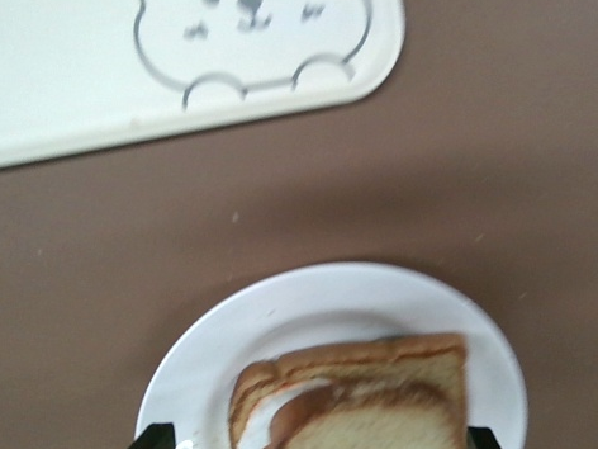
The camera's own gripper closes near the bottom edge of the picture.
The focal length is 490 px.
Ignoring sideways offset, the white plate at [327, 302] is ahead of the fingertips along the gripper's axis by 0.10 meters.
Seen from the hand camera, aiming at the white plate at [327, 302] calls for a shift up.
